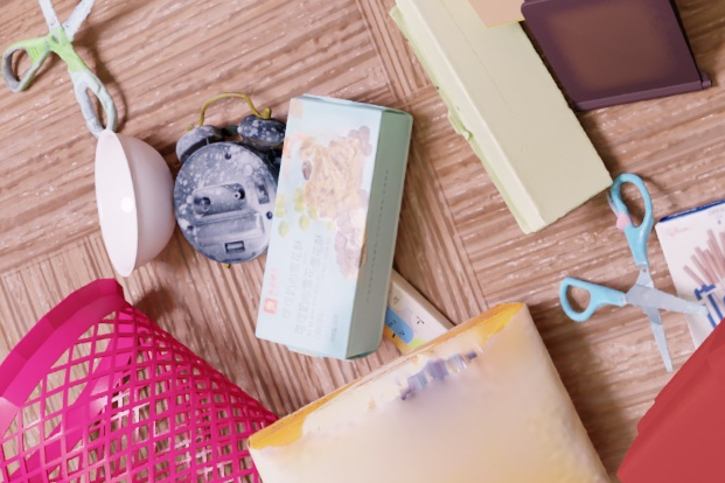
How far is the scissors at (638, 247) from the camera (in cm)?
68.7
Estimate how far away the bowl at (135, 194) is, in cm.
80.5
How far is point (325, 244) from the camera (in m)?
0.719
